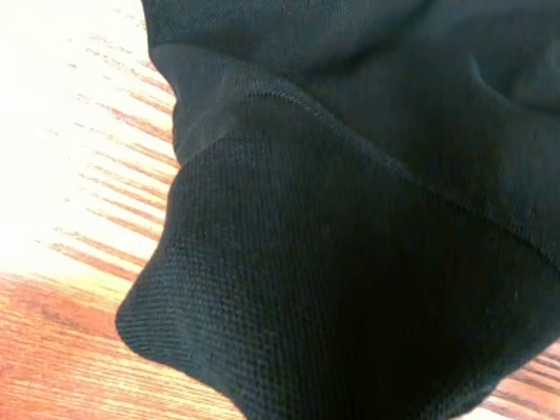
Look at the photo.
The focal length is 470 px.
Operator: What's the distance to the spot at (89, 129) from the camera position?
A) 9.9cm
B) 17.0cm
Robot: B
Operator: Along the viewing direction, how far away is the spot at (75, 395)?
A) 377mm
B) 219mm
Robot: B
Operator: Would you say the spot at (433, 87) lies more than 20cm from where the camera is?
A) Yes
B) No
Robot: B
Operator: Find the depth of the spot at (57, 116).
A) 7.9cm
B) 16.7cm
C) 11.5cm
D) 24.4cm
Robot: B
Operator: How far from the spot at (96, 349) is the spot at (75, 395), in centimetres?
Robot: 2.8cm
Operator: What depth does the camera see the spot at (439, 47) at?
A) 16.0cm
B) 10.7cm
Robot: A
